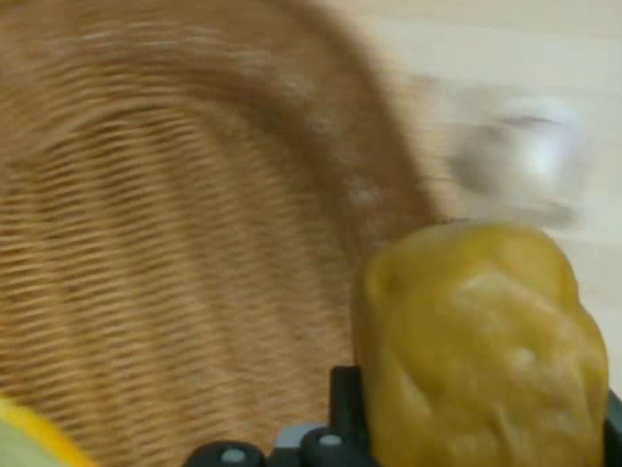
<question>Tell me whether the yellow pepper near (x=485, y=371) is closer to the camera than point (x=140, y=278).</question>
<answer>Yes</answer>
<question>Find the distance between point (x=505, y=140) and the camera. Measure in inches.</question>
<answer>14.3 inches</answer>
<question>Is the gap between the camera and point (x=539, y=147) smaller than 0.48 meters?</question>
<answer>Yes</answer>
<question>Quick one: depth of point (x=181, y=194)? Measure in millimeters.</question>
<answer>363 millimeters</answer>
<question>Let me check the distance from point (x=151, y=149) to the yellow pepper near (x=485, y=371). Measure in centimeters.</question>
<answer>25.6 centimeters</answer>
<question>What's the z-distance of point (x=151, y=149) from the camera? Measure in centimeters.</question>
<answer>36.8 centimeters</answer>
